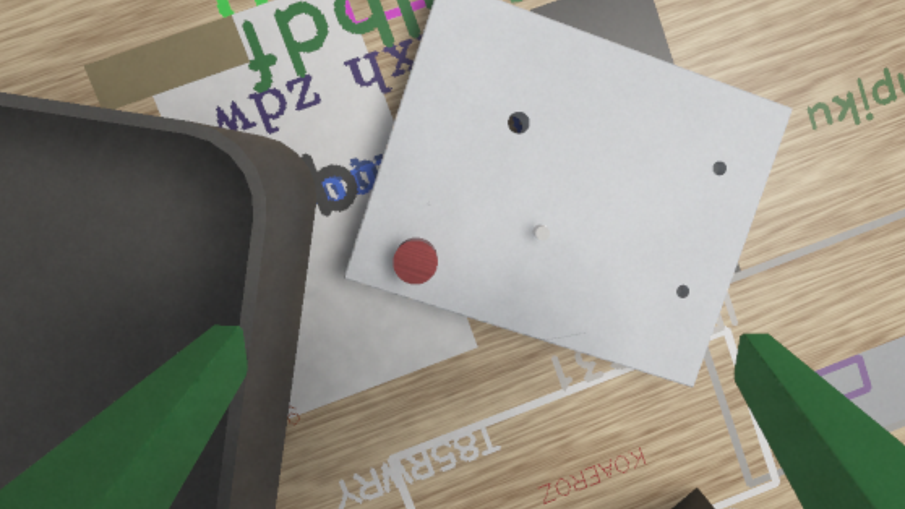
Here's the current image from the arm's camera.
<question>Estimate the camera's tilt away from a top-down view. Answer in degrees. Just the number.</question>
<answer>7</answer>
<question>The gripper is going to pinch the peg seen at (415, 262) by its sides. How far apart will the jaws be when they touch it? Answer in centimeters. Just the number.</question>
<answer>1.3</answer>
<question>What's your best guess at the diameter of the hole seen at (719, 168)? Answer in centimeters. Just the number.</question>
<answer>0.5</answer>
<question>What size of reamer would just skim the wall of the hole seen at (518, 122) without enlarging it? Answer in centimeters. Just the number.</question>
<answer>0.7</answer>
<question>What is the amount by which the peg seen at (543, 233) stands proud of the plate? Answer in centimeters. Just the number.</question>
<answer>0.6</answer>
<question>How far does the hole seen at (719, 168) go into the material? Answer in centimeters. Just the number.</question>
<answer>0.6</answer>
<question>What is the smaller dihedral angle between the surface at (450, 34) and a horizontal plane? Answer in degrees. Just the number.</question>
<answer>0</answer>
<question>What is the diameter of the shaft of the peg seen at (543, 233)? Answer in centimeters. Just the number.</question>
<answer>0.4</answer>
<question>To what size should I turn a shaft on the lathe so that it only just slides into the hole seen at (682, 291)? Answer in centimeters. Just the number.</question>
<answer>0.4</answer>
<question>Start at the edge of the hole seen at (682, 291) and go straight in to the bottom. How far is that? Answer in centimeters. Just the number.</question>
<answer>0.6</answer>
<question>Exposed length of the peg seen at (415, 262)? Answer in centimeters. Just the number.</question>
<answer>0.9</answer>
